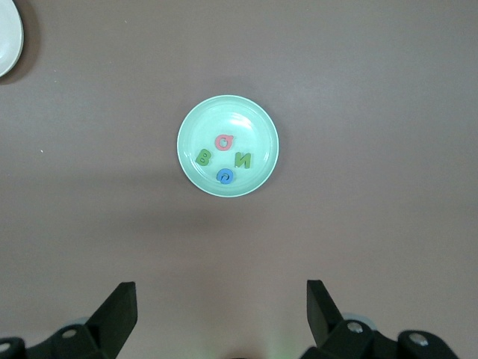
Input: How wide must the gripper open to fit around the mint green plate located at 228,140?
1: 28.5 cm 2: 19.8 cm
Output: 2
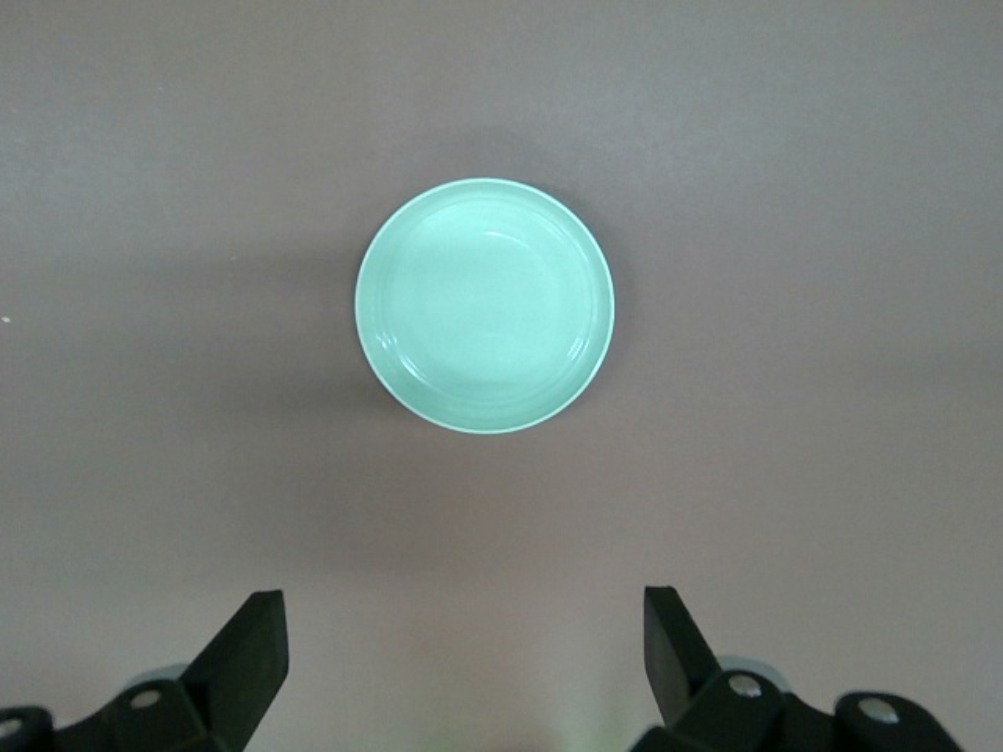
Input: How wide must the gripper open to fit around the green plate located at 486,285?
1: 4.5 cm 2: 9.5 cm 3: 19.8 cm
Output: 3
